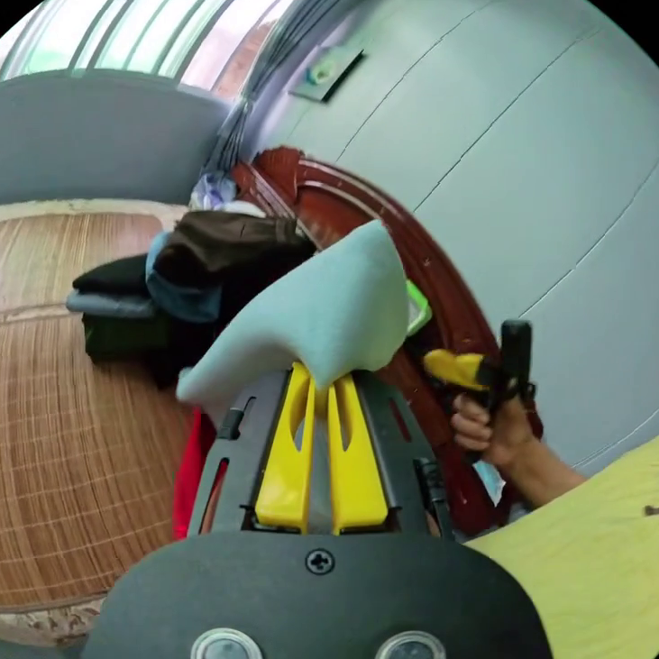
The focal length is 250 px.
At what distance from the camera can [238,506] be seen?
55 millimetres

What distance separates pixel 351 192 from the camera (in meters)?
1.34

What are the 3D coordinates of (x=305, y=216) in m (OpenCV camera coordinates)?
(-0.141, -0.686, 1.475)

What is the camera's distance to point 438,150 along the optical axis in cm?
103.6

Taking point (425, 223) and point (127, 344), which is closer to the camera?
point (127, 344)

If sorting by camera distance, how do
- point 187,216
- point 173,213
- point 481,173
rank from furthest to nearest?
1. point 173,213
2. point 481,173
3. point 187,216

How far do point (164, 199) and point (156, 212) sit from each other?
0.79m

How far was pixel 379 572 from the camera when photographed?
0.04 meters

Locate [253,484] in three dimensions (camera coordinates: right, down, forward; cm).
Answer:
(-2.2, 4.4, 6.2)

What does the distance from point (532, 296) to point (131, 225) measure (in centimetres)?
190.7

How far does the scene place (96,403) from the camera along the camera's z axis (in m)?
0.52

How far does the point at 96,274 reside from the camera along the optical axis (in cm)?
56.2

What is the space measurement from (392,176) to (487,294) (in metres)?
0.77

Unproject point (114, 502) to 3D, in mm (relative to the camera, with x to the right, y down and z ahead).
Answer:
(-534, 408, 387)

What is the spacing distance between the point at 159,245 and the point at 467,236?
1204 millimetres

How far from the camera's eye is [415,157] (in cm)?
112.2

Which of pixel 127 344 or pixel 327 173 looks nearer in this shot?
pixel 127 344

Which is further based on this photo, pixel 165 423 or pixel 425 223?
pixel 425 223

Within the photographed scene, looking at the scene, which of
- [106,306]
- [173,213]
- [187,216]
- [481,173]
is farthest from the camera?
[173,213]

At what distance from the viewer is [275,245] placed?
780 millimetres

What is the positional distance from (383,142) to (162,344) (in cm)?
146.8

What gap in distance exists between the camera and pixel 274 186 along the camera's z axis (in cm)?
156.7

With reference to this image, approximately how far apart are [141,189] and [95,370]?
1820mm
